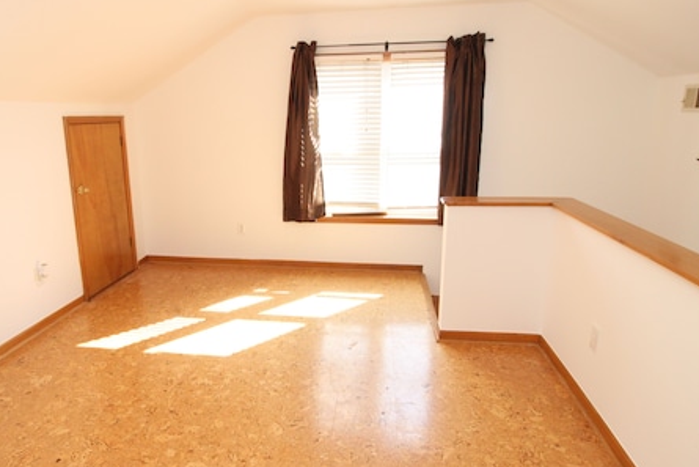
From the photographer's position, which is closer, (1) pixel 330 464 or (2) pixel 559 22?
(1) pixel 330 464

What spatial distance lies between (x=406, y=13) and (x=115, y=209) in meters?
3.19

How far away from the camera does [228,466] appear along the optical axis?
81.4 inches

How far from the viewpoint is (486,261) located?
3173 mm

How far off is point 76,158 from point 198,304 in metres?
1.56

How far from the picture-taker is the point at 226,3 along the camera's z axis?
355 centimetres

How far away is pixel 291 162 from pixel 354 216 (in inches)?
31.8

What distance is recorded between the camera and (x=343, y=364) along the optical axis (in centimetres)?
298

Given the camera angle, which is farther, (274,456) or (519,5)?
(519,5)

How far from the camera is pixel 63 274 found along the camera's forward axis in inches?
138

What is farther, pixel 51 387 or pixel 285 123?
pixel 285 123

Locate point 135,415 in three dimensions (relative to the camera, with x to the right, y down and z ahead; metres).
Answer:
(-1.14, 0.97, 2.37)

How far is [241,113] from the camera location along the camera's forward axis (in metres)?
4.49

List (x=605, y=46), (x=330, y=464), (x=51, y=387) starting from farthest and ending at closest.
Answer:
(x=605, y=46) → (x=51, y=387) → (x=330, y=464)

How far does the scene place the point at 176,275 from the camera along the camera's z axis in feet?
14.8

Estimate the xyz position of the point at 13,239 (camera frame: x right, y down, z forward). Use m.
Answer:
(-2.31, 0.04, 2.96)

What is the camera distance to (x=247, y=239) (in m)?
4.79

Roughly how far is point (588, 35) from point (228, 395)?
397 cm

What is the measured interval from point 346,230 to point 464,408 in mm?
2406

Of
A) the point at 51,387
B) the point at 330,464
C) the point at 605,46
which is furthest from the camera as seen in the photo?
the point at 605,46

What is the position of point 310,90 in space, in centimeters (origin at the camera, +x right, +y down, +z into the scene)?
(-38, -131, 428)

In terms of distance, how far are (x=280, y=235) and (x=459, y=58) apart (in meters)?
2.31

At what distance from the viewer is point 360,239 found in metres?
4.70
